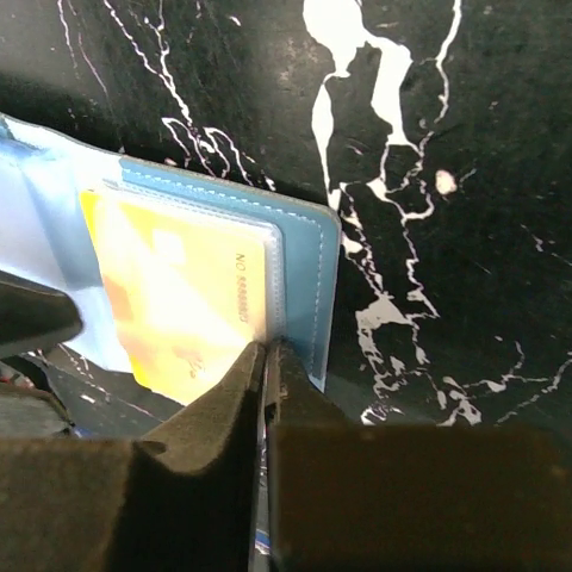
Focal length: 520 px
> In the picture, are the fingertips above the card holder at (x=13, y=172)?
No
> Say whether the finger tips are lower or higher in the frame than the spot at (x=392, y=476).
Higher
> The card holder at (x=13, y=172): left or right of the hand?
Left
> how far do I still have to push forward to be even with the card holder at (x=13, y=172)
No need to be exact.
Around 2 inches
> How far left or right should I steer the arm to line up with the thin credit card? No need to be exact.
Left: 1 inch
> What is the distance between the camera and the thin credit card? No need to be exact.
Around 6 inches
